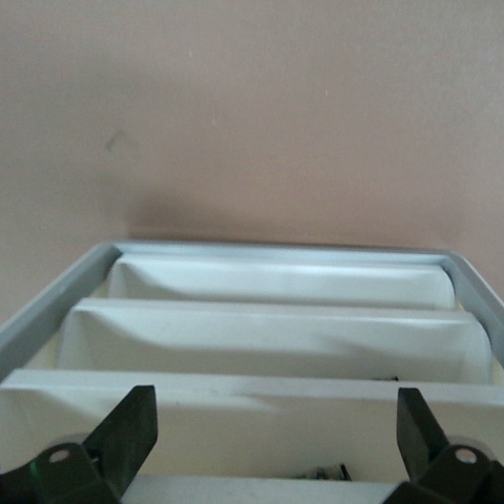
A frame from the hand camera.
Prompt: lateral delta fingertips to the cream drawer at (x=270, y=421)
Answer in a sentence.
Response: The sideways correction needed to align the end effector with the cream drawer at (x=270, y=421) is 0.006 m to the left.

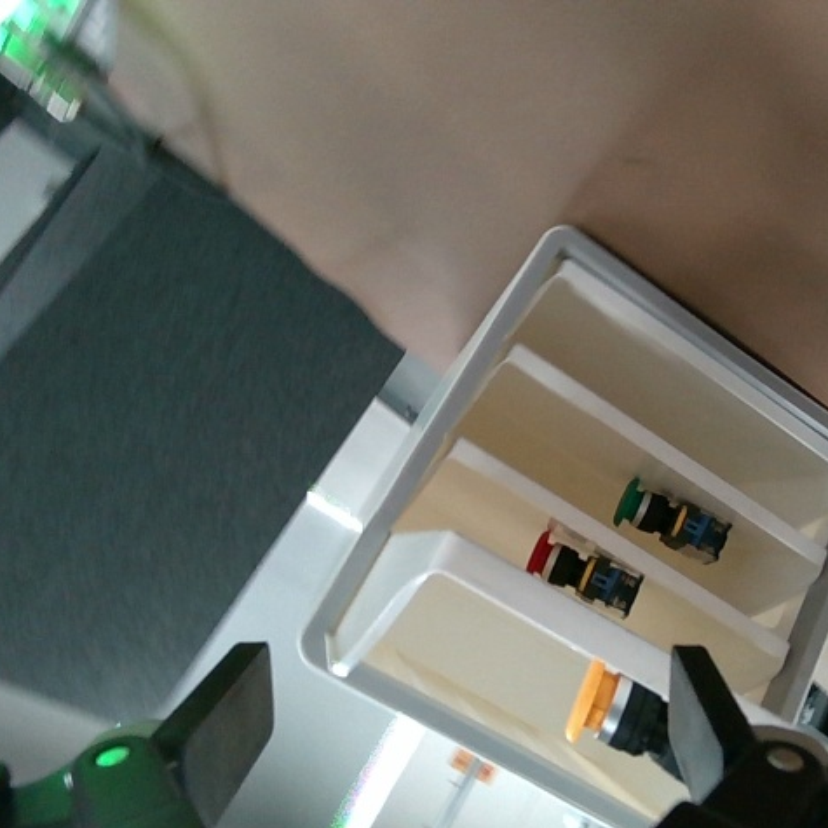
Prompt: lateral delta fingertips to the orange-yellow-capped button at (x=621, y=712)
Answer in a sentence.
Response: The sideways correction needed to align the end effector with the orange-yellow-capped button at (x=621, y=712) is 0.055 m to the right.

